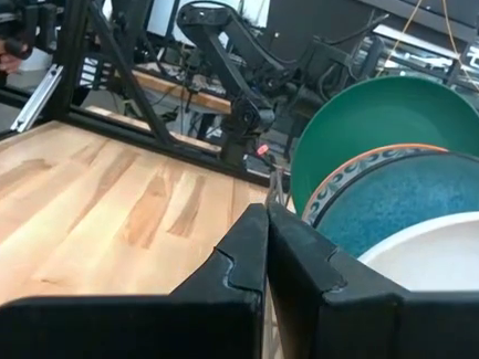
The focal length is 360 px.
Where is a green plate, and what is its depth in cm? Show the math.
Location: (387, 122)
Edges: (292, 156), (474, 109)
Size in pixels = sqrt((474 - 292)^2 + (156 - 109)^2) = 188 px
True size ≈ 21.6 cm
Depth = focal length * true size / size in pixels = 360 * 21.6 / 188 = 41.4 cm
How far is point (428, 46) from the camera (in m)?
3.93
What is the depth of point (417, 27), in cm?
394.9
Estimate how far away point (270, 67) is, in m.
0.68
